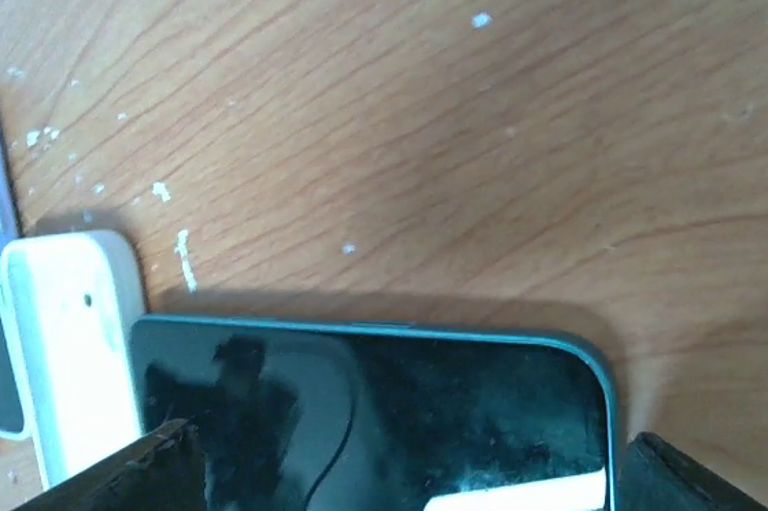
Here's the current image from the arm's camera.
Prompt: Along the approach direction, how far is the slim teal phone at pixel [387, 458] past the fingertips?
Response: 2.1 cm

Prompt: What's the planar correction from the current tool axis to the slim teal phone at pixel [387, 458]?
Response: left by 0.6 cm, down by 2.6 cm

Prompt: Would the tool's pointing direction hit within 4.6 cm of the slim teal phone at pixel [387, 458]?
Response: yes

